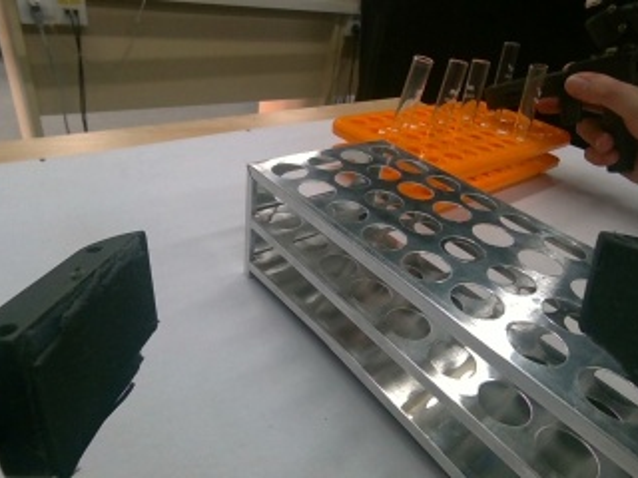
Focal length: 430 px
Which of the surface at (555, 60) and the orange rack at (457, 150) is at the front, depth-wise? The orange rack at (457, 150)
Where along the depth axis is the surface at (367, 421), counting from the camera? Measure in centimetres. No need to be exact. 19 centimetres
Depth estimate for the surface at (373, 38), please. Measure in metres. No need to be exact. 1.51 metres
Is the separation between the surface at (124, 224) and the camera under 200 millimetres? No
